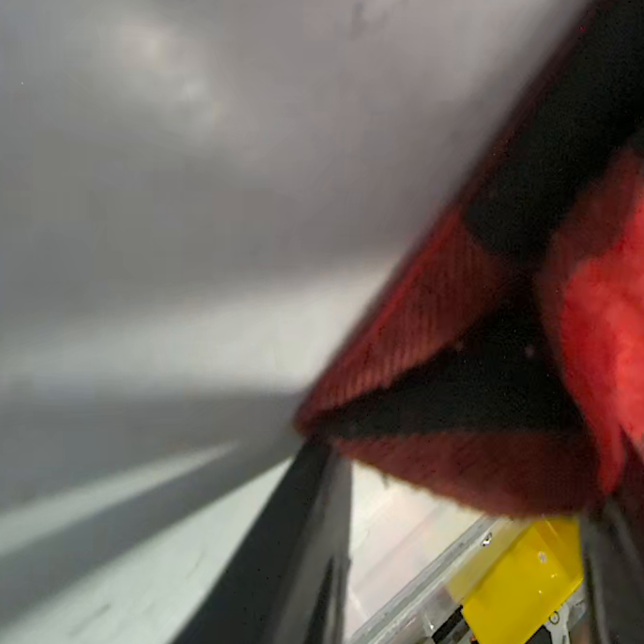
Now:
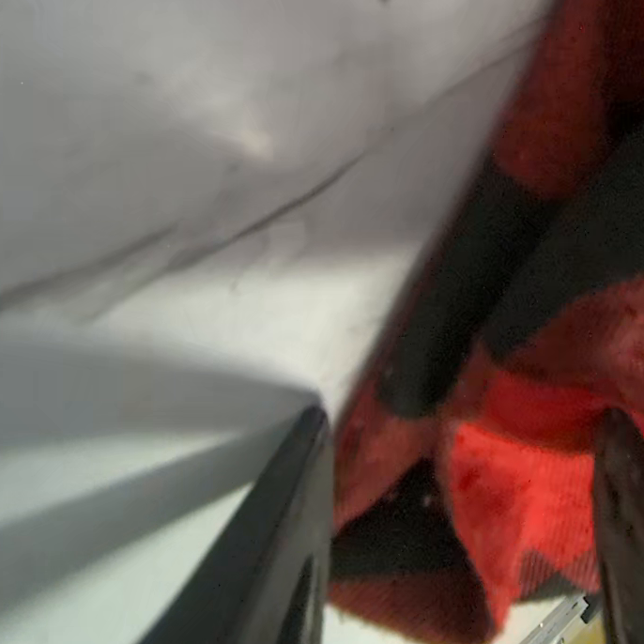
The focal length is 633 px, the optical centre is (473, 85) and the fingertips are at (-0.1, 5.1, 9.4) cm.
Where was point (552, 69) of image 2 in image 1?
out of view
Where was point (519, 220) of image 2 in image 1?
out of view
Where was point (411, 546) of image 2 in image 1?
[486, 410]
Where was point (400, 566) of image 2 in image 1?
[473, 433]
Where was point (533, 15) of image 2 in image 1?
out of view
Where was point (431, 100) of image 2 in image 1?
out of view
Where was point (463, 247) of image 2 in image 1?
[613, 33]
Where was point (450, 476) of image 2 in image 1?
[562, 320]
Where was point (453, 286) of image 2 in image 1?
[593, 86]
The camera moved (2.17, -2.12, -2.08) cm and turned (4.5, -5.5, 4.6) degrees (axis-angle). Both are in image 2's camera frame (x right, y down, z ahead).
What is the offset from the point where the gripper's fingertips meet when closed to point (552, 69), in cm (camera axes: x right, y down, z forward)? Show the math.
Match in image 1: out of view, so can't triangulate
Depth by eye ≈ 8.2 cm
Right of the camera = (x - centre x) * depth / focal length = (552 - 473) * 8.2 / 633 = 1.0 cm
Down from the camera = (y - centre y) * depth / focal length = (69 - 85) * 8.2 / 633 = -0.2 cm
From the fingertips = (right, down, depth) - fingertips = (1.0, -0.2, 8.2) - (-0.1, 5.1, 9.4) = (1.1, -5.3, -1.2) cm
Between the fingers? no
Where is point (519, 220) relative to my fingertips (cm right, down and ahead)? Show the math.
Match in image 1: out of view, so can't triangulate
Depth by eye ≈ 8.8 cm
Right of the camera = (x - centre x) * depth / focal length = (519 - 473) * 8.8 / 633 = 0.6 cm
Down from the camera = (y - centre y) * depth / focal length = (220 - 85) * 8.8 / 633 = 1.9 cm
From the fingertips = (right, down, depth) - fingertips = (0.6, 1.9, 8.8) - (-0.1, 5.1, 9.4) = (0.7, -3.2, -0.6) cm
Between the fingers? no
